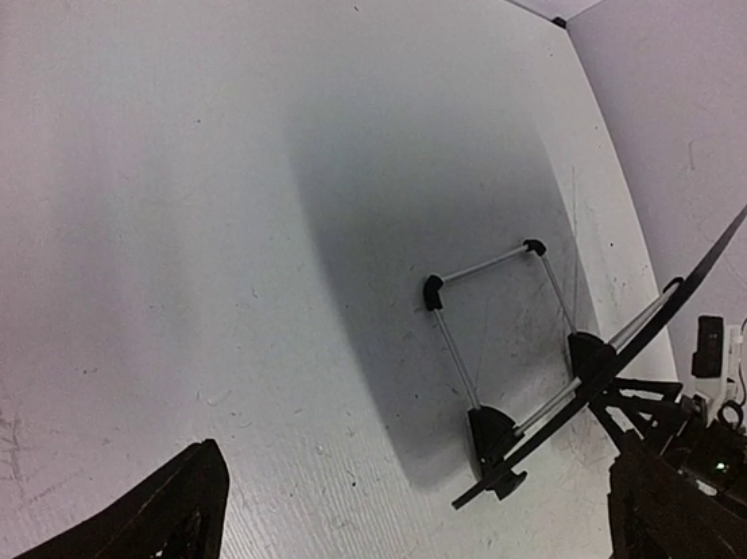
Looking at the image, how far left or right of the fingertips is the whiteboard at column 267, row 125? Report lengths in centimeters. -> 9.8 centimeters to the left.
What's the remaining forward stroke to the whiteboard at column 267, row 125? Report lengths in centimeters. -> Approximately 21.7 centimeters.
